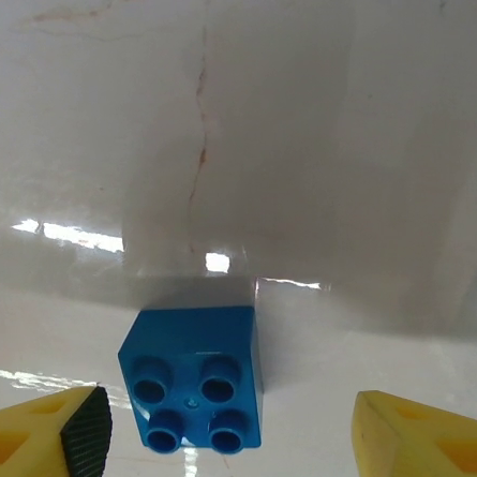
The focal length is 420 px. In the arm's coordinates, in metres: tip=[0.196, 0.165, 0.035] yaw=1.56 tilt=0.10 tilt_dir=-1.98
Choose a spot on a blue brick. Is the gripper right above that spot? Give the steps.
Blue brick: pixel (194, 375)
Where the gripper would land: (231, 400)
Error right in the picture ≈ -0.009 m
Error up in the picture ≈ 0.004 m
Picture right, in the arm's axes = (cos(yaw), sin(yaw)) = (cos(1.56), sin(1.56)) = (0.011, 1.000)
Picture up, in the arm's axes = (-sin(yaw), cos(yaw)) = (-1.000, 0.011)
Move = error right * picture right + error up * picture up = -0.009 * (0.011, 1.000) + 0.004 * (-1.000, 0.011) = (-0.004, -0.009) m
New position = tip + move = (0.196, 0.165) + (-0.004, -0.009) = (0.192, 0.156) m
Length of the move = sqrt((-0.004)^2 + (-0.009)^2) = 0.010 m
Lined up (within 0.02 m)? 0.010 < 0.02, so yes
